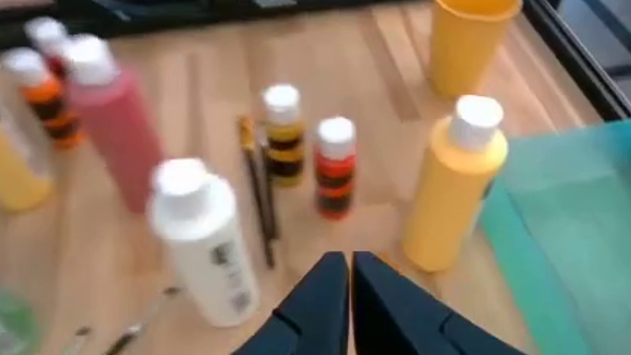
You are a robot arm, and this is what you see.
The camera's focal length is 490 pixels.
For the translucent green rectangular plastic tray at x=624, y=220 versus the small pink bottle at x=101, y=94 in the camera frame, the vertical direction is down.
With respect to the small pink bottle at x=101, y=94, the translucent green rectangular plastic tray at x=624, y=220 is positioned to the right in the frame.
